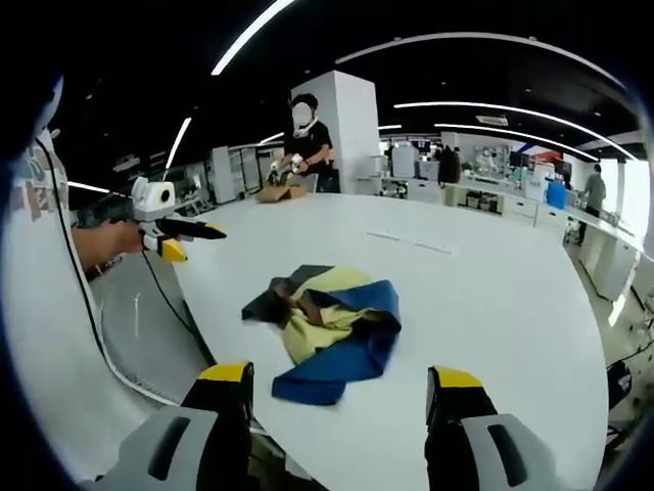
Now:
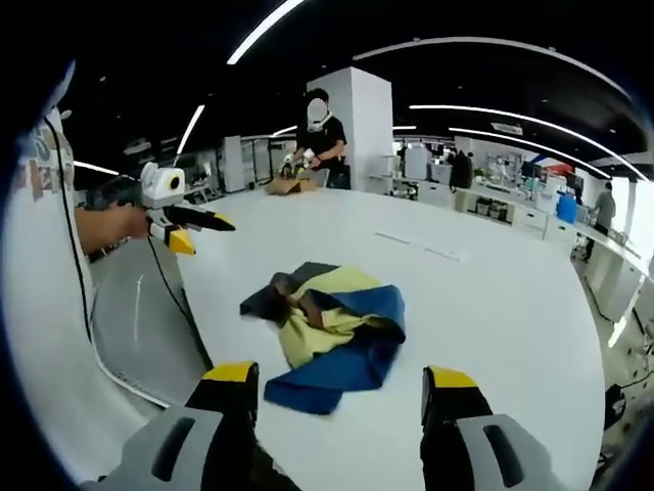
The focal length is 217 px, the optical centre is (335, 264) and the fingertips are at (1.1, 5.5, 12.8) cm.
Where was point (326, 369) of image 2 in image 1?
[328, 363]
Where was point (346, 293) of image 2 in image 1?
[342, 290]
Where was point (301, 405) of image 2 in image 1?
[308, 398]
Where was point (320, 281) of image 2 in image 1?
[317, 281]
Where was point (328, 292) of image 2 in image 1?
[325, 291]
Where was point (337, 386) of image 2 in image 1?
[340, 377]
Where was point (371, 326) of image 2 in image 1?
[368, 320]
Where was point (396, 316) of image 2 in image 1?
[391, 308]
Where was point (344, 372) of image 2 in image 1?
[346, 364]
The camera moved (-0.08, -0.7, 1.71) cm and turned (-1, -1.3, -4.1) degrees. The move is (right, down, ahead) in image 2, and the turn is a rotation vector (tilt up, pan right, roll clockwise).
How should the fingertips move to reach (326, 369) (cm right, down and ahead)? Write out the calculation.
Same point in image 1: (328, 363)
Lens distortion: too large to triangulate
Depth ≈ 23.4 cm
Right of the camera ≈ -1.0 cm
Down from the camera ≈ 12.4 cm
Offset = (right, down, depth) - fingertips = (-1.0, 12.4, 23.4) - (1.1, 5.5, 12.8) = (-2.1, 6.9, 10.6) cm
Would closing now pinch that exact spot? no
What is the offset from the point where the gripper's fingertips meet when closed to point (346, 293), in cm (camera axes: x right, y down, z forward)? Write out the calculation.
Same point in image 1: (342, 290)
Lens distortion: small
With the camera's turn undone = (342, 290) rotated by (1, 1.3, 4.1) degrees = (345, 287)
Parallax in y = 287 - 293 = -6 px, too small to triangulate
Depth ≈ 31.6 cm
Right of the camera = (x - centre x) · depth / focal length = (346 - 335) · 31.6 / 217 = 1.6 cm
Down from the camera = (y - centre y) · depth / focal length = (293 - 264) · 31.6 / 217 = 4.2 cm
Offset = (right, down, depth) - fingertips = (1.6, 4.2, 31.6) - (1.1, 5.5, 12.8) = (0.5, -1.3, 18.8) cm
Would closing now pinch that exact spot? no
